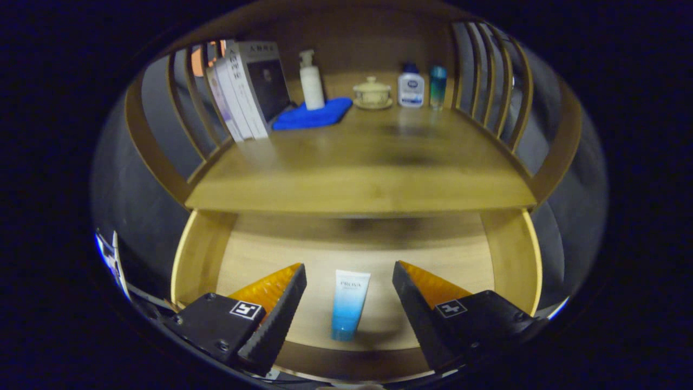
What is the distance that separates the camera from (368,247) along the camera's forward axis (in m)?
0.248

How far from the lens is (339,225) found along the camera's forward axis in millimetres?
281

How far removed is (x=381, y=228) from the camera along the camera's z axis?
0.265 m

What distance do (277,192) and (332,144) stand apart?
113 mm

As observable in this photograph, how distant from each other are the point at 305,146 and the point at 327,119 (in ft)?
0.288

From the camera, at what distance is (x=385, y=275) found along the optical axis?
0.700 feet

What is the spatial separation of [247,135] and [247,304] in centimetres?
35.4

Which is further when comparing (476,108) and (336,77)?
(336,77)

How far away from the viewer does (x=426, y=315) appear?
6.5 centimetres

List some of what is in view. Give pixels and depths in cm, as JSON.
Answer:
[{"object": "tube", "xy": [349, 306], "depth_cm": 18.0}, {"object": "teal bottle", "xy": [438, 85], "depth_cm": 28.0}, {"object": "blue cloth", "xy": [314, 115], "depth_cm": 29.8}, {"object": "lidded cup", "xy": [372, 93], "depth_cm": 28.6}, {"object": "pump bottle", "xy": [311, 81], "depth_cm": 29.1}, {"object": "white bottle", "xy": [410, 86], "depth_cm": 29.0}]

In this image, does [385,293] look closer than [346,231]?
Yes

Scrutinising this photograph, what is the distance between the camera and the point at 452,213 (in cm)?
14.8

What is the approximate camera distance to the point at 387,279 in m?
0.208

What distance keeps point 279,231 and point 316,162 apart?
160 millimetres

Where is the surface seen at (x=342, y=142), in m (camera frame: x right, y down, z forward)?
(-0.012, -0.092, 0.242)

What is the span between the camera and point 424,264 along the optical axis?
0.214m

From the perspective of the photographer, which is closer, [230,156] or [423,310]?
[423,310]

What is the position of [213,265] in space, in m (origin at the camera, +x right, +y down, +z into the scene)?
(-0.247, 0.138, 0.212)
